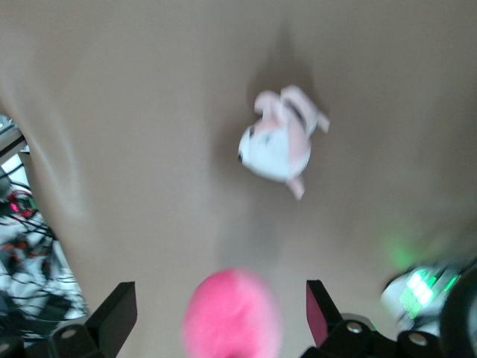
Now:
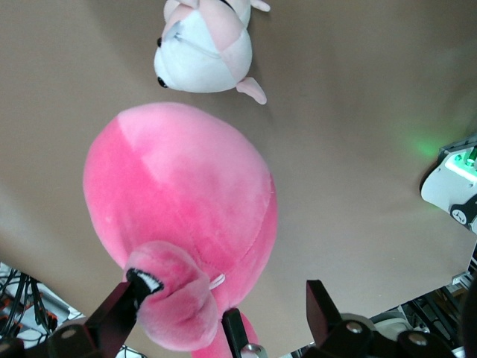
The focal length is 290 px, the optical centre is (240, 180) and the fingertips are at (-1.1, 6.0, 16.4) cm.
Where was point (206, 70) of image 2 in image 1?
[274, 166]
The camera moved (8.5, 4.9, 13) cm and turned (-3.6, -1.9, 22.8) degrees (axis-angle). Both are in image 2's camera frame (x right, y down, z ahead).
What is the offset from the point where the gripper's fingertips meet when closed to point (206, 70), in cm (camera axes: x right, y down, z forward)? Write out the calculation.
In image 1: (274, 166)
Lens distortion: small
Without the rotation = (274, 166) rotated by (3.6, 1.9, -22.8) degrees = (272, 134)
Parallax in x = 272 - 206 = 66 px
Pixels from centre = 272 - 240 = 32 px
Depth = (focal length * move right - pixels from centre * move ahead) / parallax = (290 * 8.5 - 32 * 13) / 66 = (2465 - 416) / 66 = 2049 / 66 = 31.0 cm
Right of the camera = (x - centre x) * depth / focal length = (206 - 240) * 31.0 / 290 = -3.6 cm
Down from the camera = (y - centre y) * depth / focal length = (70 - 180) * 31.0 / 290 = -11.8 cm
Offset = (right, down, depth) - fingertips = (-3.6, -11.8, 31.0) - (-1.1, 6.0, 16.4) = (-2.5, -17.8, 14.6) cm
Between the fingers? no
